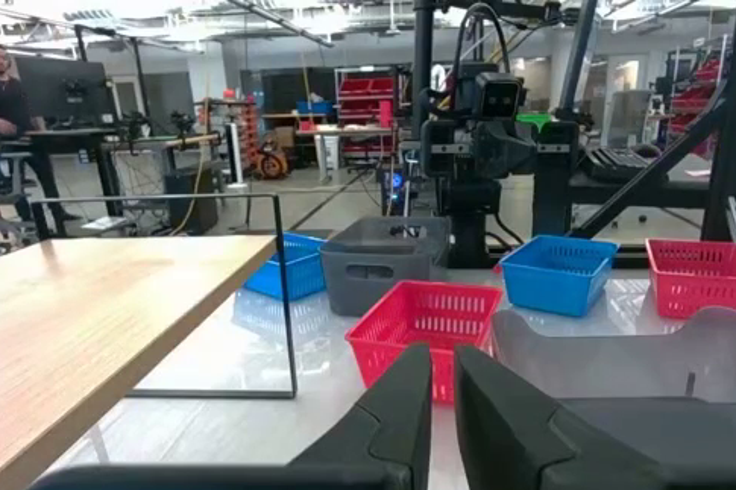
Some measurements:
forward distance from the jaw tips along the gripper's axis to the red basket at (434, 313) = 41 centimetres
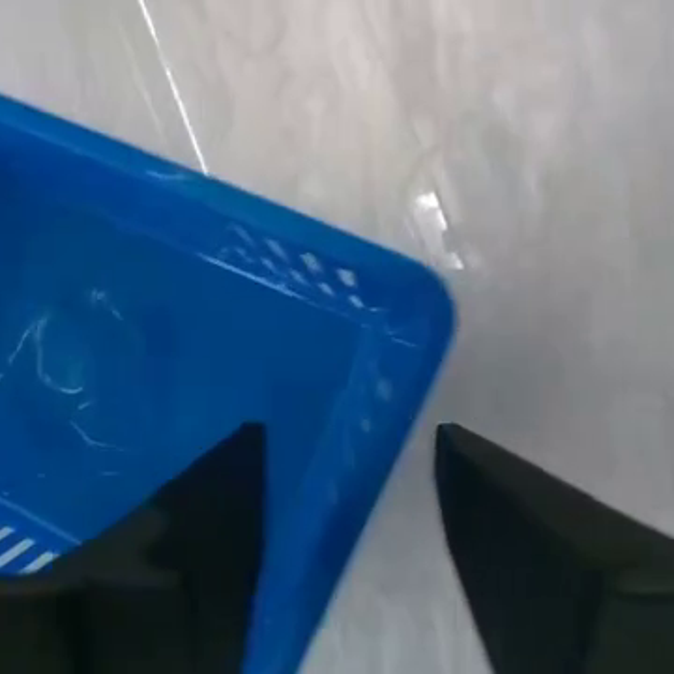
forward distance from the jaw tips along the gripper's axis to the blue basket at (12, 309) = 7 centimetres
